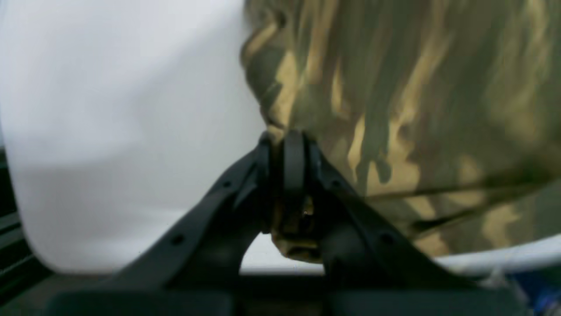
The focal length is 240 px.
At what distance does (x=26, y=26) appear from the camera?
23.6cm

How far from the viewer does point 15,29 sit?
9.38 inches

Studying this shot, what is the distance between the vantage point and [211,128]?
0.762 feet

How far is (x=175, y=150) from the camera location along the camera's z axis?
24.7 cm

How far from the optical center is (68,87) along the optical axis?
0.824 feet

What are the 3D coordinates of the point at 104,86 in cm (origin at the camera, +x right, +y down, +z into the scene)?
(-18.7, -7.7, 24.4)

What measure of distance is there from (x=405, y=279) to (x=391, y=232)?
15mm

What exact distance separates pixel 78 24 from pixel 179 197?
7.64 inches

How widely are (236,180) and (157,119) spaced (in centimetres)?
20.0

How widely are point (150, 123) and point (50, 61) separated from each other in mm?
124

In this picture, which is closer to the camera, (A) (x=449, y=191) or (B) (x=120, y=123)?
(A) (x=449, y=191)

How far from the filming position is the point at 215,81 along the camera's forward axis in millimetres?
220

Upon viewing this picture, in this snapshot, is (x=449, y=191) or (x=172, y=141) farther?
(x=172, y=141)

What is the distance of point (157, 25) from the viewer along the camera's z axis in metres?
0.215

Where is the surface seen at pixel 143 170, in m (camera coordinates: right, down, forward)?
(-0.156, 0.011, 0.261)

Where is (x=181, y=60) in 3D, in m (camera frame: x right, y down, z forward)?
(-0.097, -0.093, 0.221)

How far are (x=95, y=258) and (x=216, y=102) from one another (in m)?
0.262

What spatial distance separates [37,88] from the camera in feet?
0.843

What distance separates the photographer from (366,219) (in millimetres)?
69

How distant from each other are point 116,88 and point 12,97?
0.462 ft
